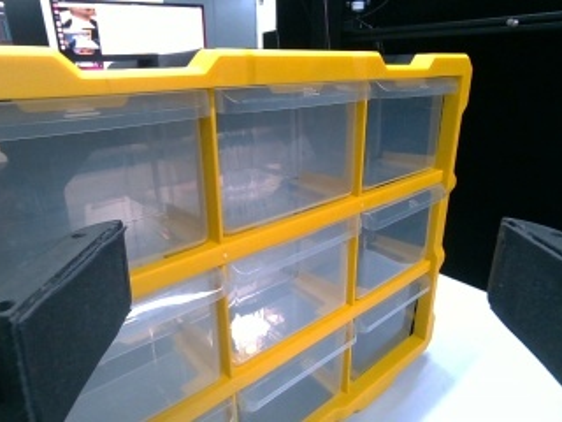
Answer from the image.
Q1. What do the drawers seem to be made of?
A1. They seem to be made of clear plastic.

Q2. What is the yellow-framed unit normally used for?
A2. It is normally used for storing and sorting small items.

Q3. what depth is the spot at 129,29 at
Give it in inches. Leave out the unit.
A3. 59.3

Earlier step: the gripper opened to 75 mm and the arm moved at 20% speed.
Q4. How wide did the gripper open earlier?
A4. 75 mm

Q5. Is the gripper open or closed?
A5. The gripper is open, with its two jaws wide apart.

